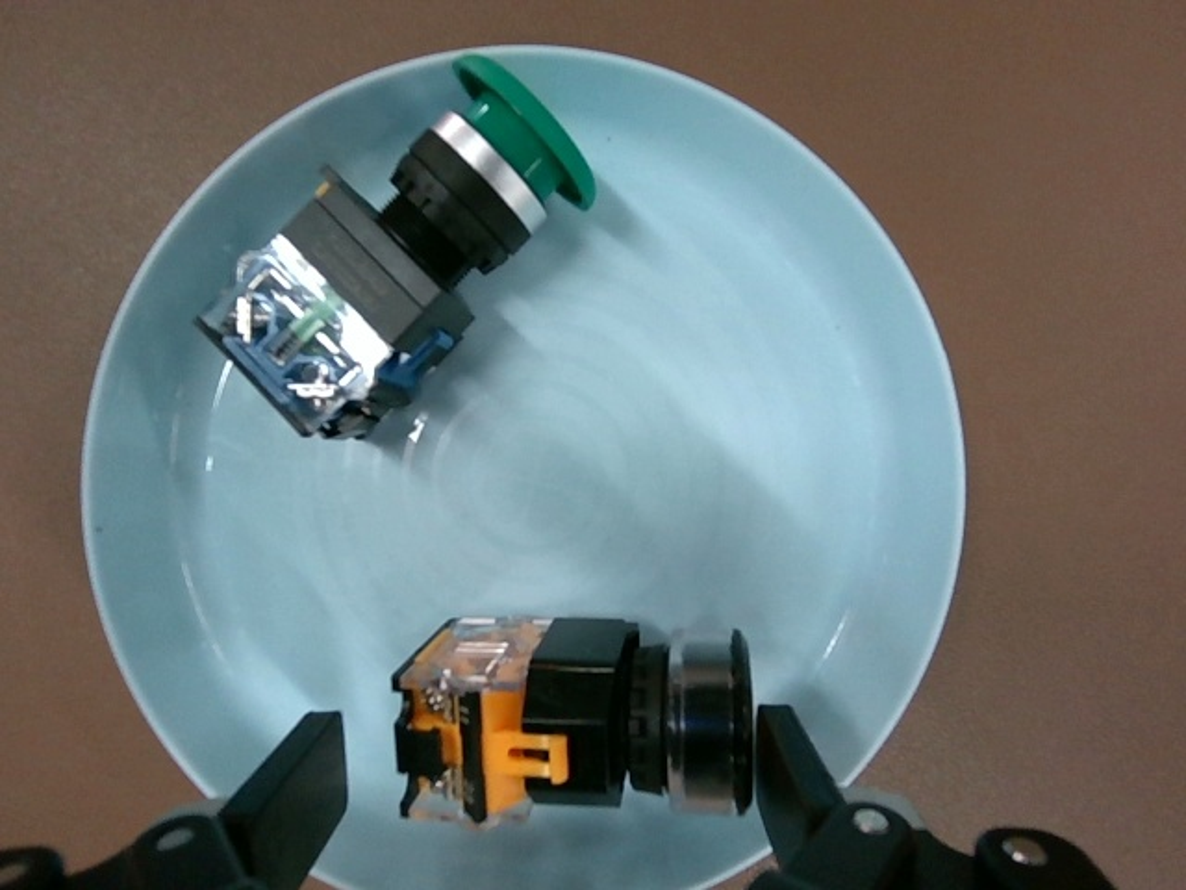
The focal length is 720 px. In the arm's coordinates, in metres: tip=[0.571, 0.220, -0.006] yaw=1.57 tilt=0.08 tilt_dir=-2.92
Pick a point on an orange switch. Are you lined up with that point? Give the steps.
Orange switch: at (573, 720)
Spot straight below the gripper: (553, 724)
Offset right in the image ≈ 0.006 m
Offset up in the image ≈ 0.013 m
Image right, in the arm's axes = (cos(yaw), sin(yaw)) = (cos(1.57), sin(1.57)) = (0.001, 1.000)
Image up, in the arm's axes = (-sin(yaw), cos(yaw)) = (-1.000, 0.001)
Move = offset right × image right + offset up × image up = 0.006 × (0.001, 1.000) + 0.013 × (-1.000, 0.001) = (-0.013, 0.006) m
New position = tip + move = (0.571, 0.220) + (-0.013, 0.006) = (0.558, 0.226) m
Length of the move = √((-0.013)² + 0.006²) = 0.014 m
Lined up (within 0.02 m)? 0.014 < 0.02, so yes
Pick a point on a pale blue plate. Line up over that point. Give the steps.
Pale blue plate: at (890, 369)
Spot straight below the gripper: (553, 724)
Offset right in the image ≈ 0.077 m
Offset up in the image ≈ 0.079 m
Image right, in the arm's axes = (cos(yaw), sin(yaw)) = (cos(1.57), sin(1.57)) = (0.001, 1.000)
Image up, in the arm's axes = (-sin(yaw), cos(yaw)) = (-1.000, 0.001)
Move = offset right × image right + offset up × image up = 0.077 × (0.001, 1.000) + 0.079 × (-1.000, 0.001) = (-0.079, 0.077) m
New position = tip + move = (0.571, 0.220) + (-0.079, 0.077) = (0.492, 0.297) m
Length of the move = √((-0.079)² + 0.077²) = 0.110 m
Lined up to begin with (within 0.02 m)? 0.110 ≥ 0.02, so no
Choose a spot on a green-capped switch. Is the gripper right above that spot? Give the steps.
Green-capped switch: at (380, 251)
Spot straight below the gripper: (553, 724)
Offset right in the image ≈ -0.031 m
Offset up in the image ≈ 0.102 m
Image right, in the arm's axes = (cos(yaw), sin(yaw)) = (cos(1.57), sin(1.57)) = (0.001, 1.000)
Image up, in the arm's axes = (-sin(yaw), cos(yaw)) = (-1.000, 0.001)
Move = offset right × image right + offset up × image up = -0.031 × (0.001, 1.000) + 0.102 × (-1.000, 0.001) = (-0.102, -0.031) m
New position = tip + move = (0.571, 0.220) + (-0.102, -0.031) = (0.469, 0.189) m
Length of the move = √((-0.102)² + (-0.031)²) = 0.107 m
Lined up (within 0.02 m)? 0.107 ≥ 0.02, so no
